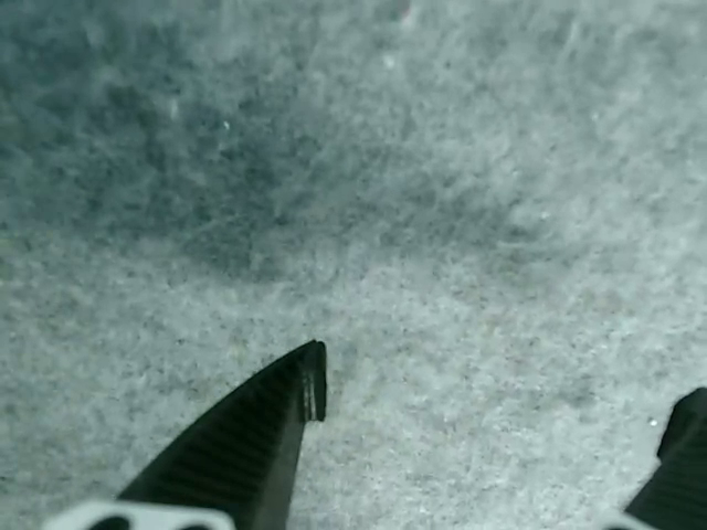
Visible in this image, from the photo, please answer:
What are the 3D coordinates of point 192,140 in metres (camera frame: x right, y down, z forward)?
(-0.043, -0.031, 0.122)

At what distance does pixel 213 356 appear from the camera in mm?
148

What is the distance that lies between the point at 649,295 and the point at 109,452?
0.563 feet

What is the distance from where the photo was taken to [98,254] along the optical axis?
13.6cm

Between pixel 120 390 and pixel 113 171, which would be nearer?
pixel 113 171

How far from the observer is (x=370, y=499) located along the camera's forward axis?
0.169 meters

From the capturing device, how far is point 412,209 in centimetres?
12.9

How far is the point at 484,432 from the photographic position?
0.521 feet

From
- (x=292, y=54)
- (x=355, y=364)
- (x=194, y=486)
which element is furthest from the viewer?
(x=355, y=364)

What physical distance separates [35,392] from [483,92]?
15.7 centimetres

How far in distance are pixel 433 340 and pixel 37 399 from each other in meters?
0.124

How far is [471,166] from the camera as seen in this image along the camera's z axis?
124mm

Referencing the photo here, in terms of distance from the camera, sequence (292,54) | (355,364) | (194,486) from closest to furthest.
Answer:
(194,486), (292,54), (355,364)

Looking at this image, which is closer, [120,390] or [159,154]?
[159,154]

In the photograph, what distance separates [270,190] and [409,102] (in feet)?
0.134

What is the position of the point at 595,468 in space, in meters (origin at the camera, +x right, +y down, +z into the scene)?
(0.075, 0.067, 0.164)

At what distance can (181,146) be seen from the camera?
12.3cm

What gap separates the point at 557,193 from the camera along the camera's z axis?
0.127 m

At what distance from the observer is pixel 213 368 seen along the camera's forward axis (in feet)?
0.492

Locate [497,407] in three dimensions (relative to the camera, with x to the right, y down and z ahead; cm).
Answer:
(4.1, 4.4, 15.5)

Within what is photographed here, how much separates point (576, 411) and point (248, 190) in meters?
0.119

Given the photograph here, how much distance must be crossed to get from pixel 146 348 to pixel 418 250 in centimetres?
8.5

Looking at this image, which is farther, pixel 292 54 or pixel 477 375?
pixel 477 375
